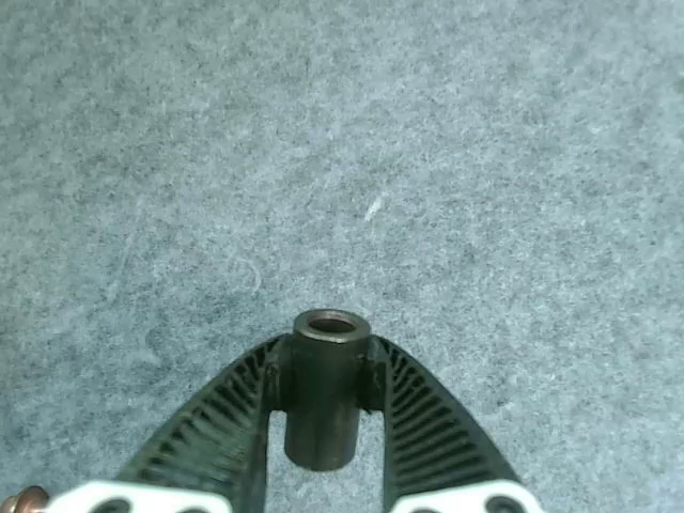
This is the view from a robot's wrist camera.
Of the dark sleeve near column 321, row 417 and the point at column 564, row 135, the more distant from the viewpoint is the point at column 564, row 135.
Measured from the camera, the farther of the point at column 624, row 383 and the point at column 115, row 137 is the point at column 115, row 137.
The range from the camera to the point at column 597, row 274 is 17.6 centimetres.
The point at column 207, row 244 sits 19.8 centimetres from the camera.
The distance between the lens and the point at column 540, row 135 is 18.6 centimetres.
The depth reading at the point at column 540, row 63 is 19.0 centimetres.
